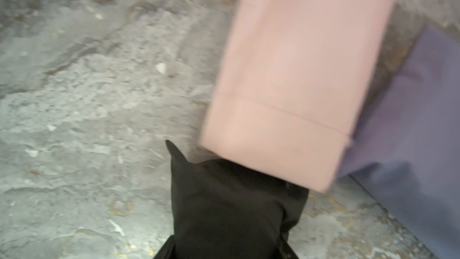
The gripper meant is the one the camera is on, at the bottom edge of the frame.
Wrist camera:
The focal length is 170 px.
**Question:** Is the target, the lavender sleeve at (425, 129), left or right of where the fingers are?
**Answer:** Right.

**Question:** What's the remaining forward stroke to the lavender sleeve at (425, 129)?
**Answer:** ~0.7 cm.

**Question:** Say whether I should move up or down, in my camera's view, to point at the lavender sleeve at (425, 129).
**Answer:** Up.

